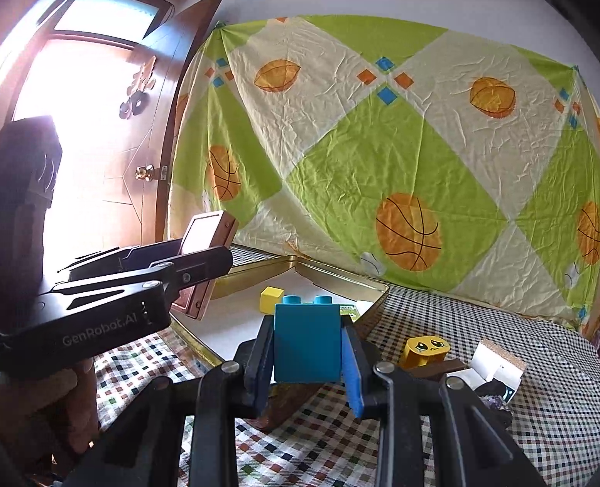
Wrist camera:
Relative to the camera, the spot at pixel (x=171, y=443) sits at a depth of 4.2 centimeters.
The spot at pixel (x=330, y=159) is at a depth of 51.2 centimeters.
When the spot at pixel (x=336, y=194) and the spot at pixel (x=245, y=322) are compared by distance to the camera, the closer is the spot at pixel (x=245, y=322).
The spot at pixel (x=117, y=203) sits 85.9 centimeters from the camera.
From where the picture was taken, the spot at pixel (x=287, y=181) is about 57.5 centimeters away.
